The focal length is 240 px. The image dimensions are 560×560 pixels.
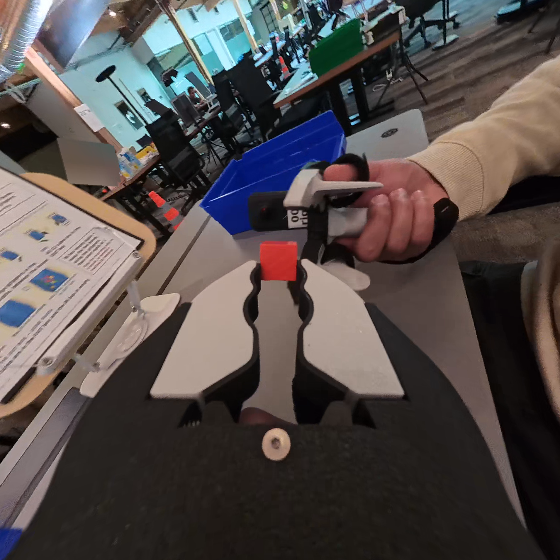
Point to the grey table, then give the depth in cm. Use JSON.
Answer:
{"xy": [410, 318], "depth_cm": 25.2}

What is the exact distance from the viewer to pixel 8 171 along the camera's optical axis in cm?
38.6

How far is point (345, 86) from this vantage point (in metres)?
3.52

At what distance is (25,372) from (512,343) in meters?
0.62

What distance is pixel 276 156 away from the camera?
597 millimetres

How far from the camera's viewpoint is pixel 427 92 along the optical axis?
86.25 inches

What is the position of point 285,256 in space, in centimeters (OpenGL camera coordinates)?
(0.3, 1.3, -12.7)

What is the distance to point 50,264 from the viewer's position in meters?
0.36

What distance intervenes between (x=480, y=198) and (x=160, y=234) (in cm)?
377.5

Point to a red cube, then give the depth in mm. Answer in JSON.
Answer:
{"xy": [278, 261], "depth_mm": 128}

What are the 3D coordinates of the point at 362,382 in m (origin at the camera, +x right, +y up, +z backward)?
(0.023, -0.028, -0.065)

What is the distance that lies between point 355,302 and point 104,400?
0.09m

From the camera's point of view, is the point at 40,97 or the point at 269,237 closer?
the point at 269,237

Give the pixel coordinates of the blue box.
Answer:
[272, 175]

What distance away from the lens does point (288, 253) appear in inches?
5.00

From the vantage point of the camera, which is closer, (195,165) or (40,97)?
(195,165)

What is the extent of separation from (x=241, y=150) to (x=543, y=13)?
11.384ft

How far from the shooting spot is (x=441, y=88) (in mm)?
2119

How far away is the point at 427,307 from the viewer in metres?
0.25

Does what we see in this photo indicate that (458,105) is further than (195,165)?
No
